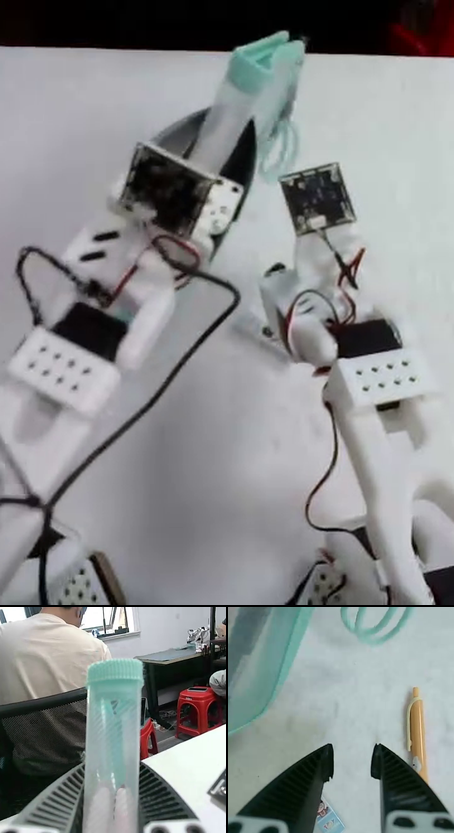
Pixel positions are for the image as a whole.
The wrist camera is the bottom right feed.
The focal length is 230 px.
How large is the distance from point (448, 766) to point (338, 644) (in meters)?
0.16

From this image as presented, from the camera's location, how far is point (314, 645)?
24.3 centimetres

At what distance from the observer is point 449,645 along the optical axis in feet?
0.83

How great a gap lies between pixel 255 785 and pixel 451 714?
0.637 feet

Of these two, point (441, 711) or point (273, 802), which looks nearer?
point (273, 802)

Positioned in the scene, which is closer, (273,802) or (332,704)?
(273,802)

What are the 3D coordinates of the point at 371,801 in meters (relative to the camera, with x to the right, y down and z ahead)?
(0.027, 0.071, 0.204)

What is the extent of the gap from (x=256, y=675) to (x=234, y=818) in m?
0.18

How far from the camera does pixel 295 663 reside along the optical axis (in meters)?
0.24

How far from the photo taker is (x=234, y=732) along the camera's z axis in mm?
212

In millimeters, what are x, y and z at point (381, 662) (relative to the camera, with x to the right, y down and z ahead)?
(43, -60, 243)

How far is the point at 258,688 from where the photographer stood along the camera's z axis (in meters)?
0.23

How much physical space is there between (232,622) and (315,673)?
0.11 metres

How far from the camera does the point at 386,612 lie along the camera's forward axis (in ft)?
0.85

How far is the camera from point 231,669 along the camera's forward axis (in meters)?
0.23

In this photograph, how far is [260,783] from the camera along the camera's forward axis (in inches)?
7.89
